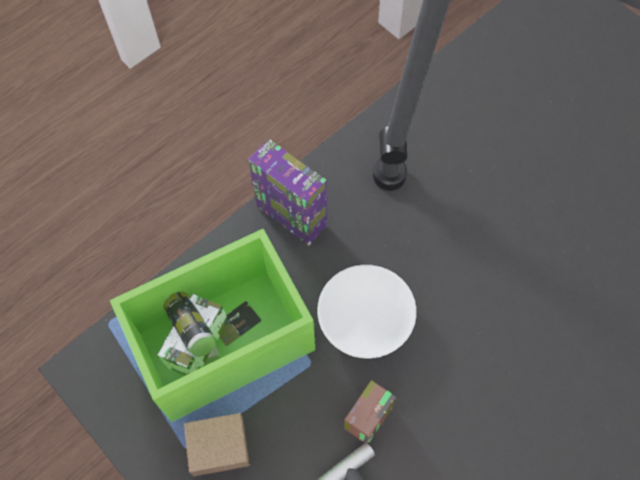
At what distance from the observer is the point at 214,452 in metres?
1.429

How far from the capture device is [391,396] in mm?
1437

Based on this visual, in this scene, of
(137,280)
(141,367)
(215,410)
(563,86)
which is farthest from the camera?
(137,280)

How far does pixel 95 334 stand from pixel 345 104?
4.795ft

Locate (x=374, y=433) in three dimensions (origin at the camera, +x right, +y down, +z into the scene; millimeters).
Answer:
(99, 353, 1471)

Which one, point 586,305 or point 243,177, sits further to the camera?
point 243,177

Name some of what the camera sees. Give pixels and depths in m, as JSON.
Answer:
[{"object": "box", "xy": [216, 444], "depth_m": 1.435}]

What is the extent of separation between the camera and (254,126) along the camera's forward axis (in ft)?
8.998

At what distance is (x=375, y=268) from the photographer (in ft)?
5.135

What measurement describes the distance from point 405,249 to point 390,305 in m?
0.130

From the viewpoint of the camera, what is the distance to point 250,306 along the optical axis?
1.591 metres

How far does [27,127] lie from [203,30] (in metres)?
0.708

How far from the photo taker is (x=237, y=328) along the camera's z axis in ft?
5.156

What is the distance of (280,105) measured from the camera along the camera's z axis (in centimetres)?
277.7

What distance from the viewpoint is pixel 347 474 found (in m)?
1.434

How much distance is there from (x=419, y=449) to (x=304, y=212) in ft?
1.594

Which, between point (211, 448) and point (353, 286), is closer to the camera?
point (211, 448)

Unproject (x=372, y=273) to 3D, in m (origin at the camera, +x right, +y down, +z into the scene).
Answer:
(0.103, 0.066, 1.578)
